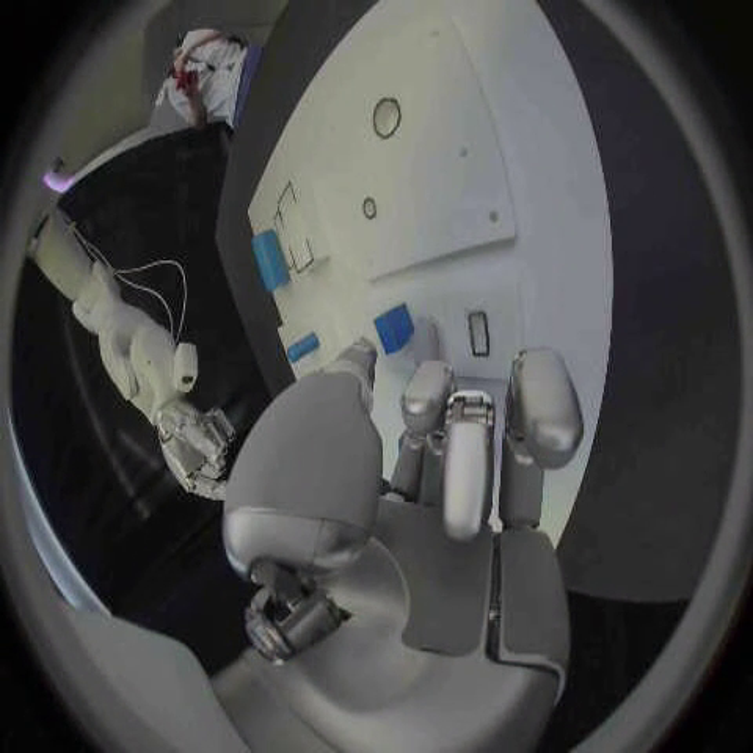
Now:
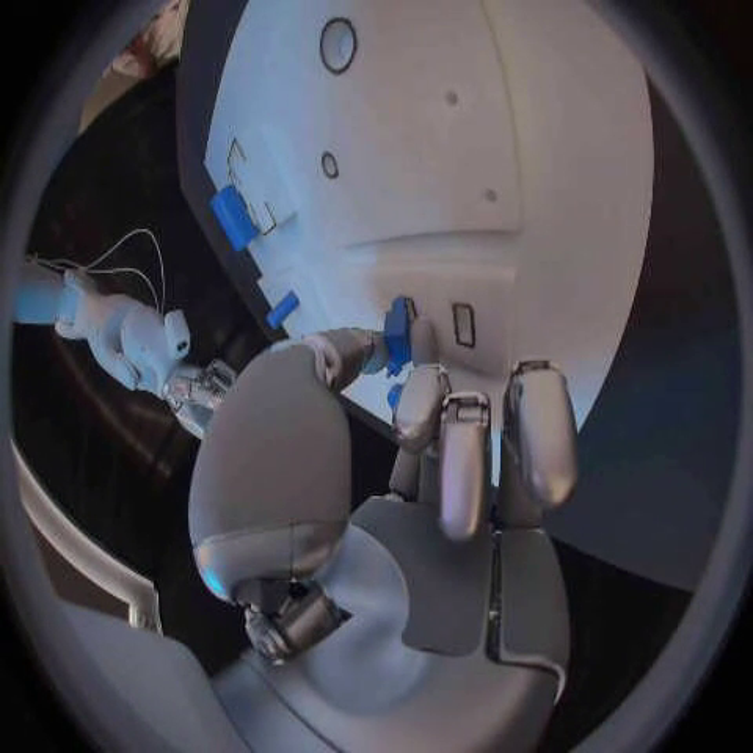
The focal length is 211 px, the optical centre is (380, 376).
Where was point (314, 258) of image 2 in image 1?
[340, 297]
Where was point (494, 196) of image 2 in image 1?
[496, 217]
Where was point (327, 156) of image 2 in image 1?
[368, 200]
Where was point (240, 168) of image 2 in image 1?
[289, 209]
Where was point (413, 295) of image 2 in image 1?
[427, 315]
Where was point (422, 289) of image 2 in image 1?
[435, 308]
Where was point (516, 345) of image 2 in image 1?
[521, 347]
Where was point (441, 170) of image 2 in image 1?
[454, 204]
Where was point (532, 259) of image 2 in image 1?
[524, 262]
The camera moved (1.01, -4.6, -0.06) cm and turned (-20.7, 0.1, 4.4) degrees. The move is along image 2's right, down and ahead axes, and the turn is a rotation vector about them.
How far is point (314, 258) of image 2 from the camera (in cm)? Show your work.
Same point in image 1: (340, 297)
Lens distortion: too large to triangulate
Depth by eye ≈ 17.2 cm
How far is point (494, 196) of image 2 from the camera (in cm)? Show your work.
Same point in image 1: (496, 217)
Lens distortion: too large to triangulate
Depth by eye ≈ 6.1 cm
